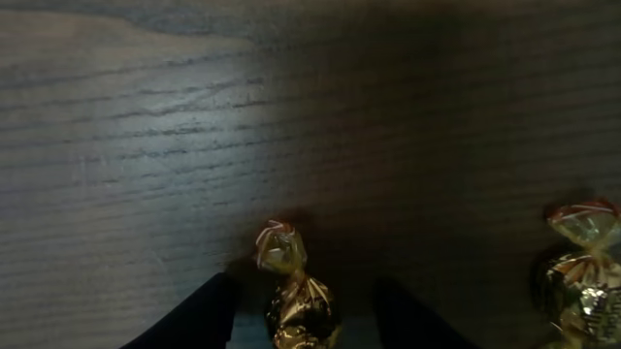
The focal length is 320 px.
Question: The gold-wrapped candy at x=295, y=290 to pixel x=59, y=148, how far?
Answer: ~8.1 centimeters.

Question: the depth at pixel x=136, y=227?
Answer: ~9.8 centimeters.

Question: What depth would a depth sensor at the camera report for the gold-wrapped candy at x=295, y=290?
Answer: ~8.5 centimeters.

